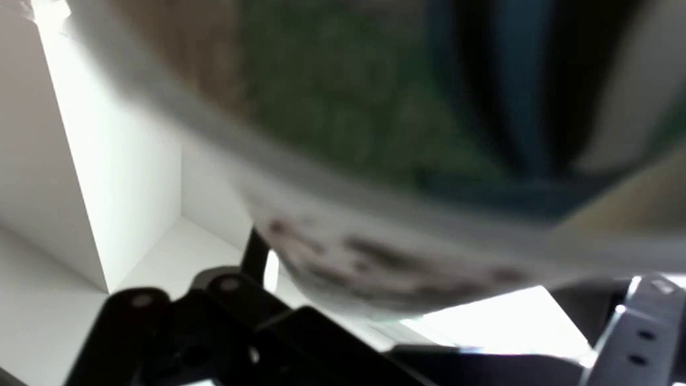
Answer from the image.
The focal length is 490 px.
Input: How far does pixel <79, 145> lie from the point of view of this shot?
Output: Relative to the camera, pixel <79, 145> sits at a depth of 1.21 meters.
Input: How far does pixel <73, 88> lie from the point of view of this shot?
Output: Relative to the camera, pixel <73, 88> sits at a depth of 1.10 meters.
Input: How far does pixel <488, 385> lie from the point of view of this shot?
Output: Relative to the camera, pixel <488, 385> sits at a depth of 0.09 meters.
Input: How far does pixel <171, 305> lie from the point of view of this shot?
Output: Relative to the camera, pixel <171, 305> sits at a depth of 0.11 meters.
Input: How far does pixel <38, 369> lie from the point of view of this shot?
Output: Relative to the camera, pixel <38, 369> sits at a depth of 1.60 meters.
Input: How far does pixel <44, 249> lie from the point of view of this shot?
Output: Relative to the camera, pixel <44, 249> sits at a depth of 1.75 meters.
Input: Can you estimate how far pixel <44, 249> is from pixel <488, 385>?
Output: The Euclidean distance from pixel <488, 385> to pixel <44, 249> measures 2.02 meters.
